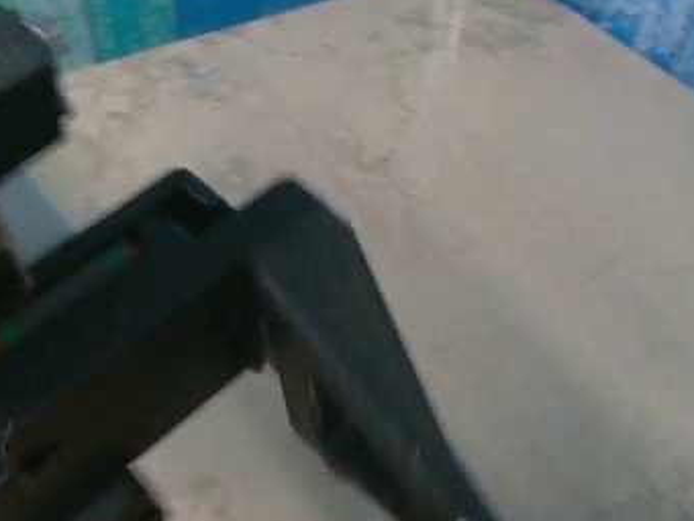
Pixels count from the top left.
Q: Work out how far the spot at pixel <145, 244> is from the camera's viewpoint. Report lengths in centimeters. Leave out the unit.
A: 14.7
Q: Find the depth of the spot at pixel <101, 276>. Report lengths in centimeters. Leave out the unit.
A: 14.3
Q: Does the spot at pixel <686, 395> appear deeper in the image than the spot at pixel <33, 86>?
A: yes
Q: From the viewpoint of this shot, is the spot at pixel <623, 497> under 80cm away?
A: yes
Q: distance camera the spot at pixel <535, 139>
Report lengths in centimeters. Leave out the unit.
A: 60.7
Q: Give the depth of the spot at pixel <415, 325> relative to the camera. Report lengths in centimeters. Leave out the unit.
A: 47.4
